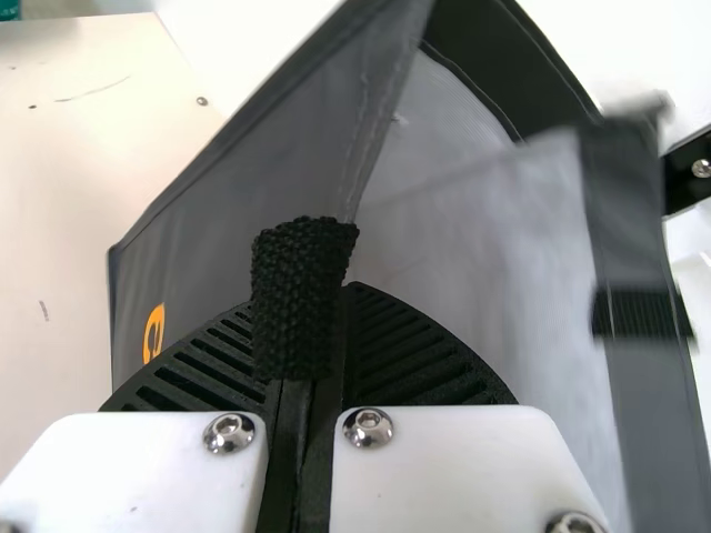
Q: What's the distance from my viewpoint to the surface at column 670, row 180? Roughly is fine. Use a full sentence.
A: Looking through the camera, the surface at column 670, row 180 is about 29cm away.
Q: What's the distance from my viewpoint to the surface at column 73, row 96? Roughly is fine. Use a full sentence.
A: Looking through the camera, the surface at column 73, row 96 is about 55cm away.
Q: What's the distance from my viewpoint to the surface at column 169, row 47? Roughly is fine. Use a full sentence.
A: Looking through the camera, the surface at column 169, row 47 is about 65cm away.
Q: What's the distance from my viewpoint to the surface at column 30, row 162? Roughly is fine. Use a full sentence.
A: Looking through the camera, the surface at column 30, row 162 is about 49cm away.
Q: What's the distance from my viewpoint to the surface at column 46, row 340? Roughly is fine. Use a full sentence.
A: Looking through the camera, the surface at column 46, row 340 is about 43cm away.
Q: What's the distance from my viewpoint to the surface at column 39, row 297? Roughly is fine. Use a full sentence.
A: Looking through the camera, the surface at column 39, row 297 is about 45cm away.
